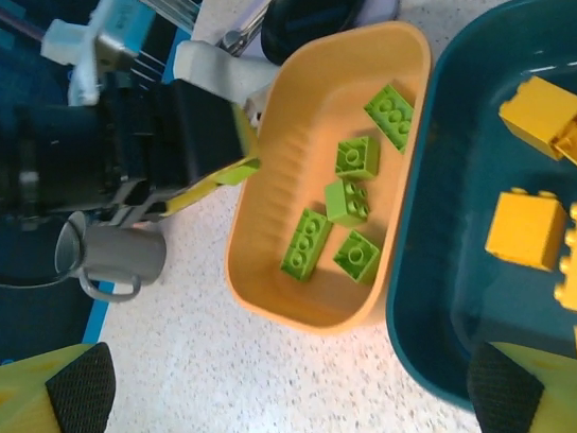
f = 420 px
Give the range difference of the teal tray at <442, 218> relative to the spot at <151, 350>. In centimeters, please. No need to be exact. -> -24
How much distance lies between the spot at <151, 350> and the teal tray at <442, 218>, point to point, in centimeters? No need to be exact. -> 41
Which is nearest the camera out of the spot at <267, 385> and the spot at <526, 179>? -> spot at <526, 179>
